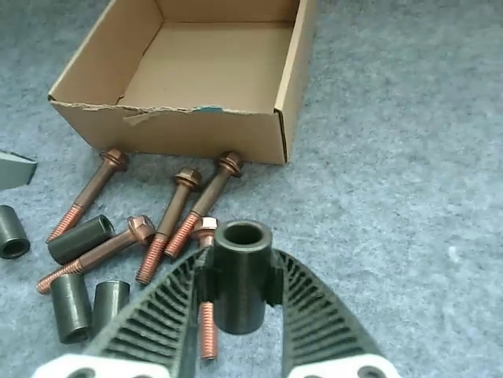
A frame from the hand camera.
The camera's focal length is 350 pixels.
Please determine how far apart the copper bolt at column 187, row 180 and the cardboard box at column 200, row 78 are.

10.8 cm

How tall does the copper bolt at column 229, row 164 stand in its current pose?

1.6 cm

